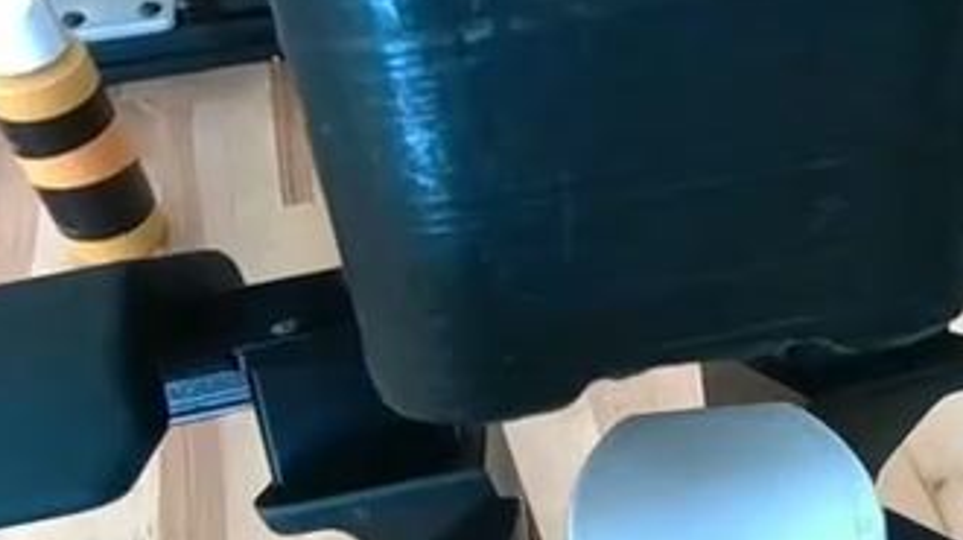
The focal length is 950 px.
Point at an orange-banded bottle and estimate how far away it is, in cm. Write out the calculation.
Position in the image: (39, 86)
Edge pixels: (7, 134), (104, 86)
Apparent size = √((104 - 7)² + (134 - 86)²) = 108 px
Actual size ≈ 3.2 cm
Distance from the camera = focal length × actual size / apparent size = 950 × 3.2 / 108 = 28.1 cm
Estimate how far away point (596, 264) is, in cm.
6.0
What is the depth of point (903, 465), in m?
0.286
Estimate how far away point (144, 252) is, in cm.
33.3
